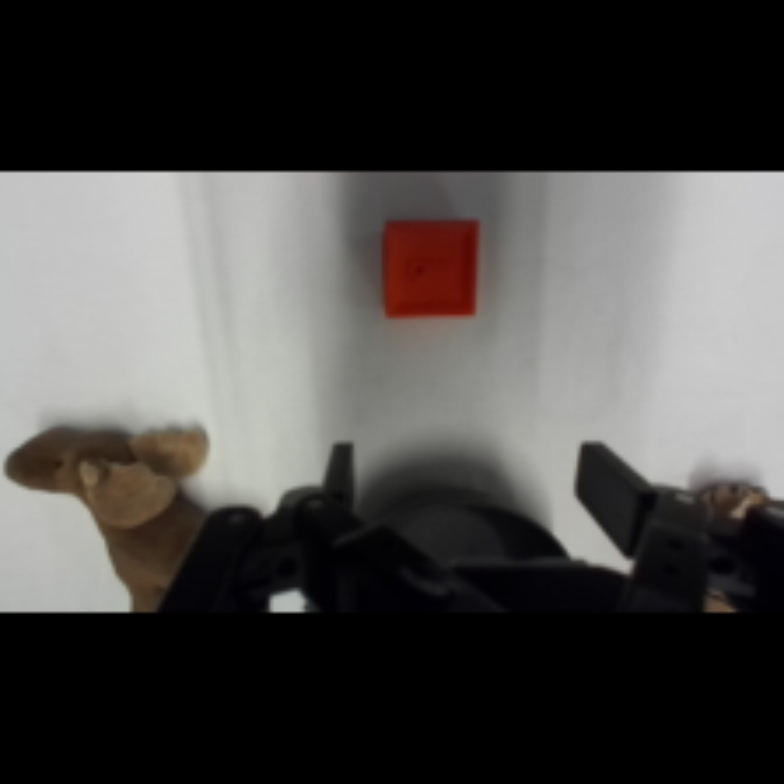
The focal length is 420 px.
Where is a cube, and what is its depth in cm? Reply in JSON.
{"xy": [432, 267], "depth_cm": 25.6}
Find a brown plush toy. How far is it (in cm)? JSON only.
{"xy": [124, 491], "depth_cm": 28.4}
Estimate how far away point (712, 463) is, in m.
0.342
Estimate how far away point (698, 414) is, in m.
0.331
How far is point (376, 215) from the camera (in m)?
0.293
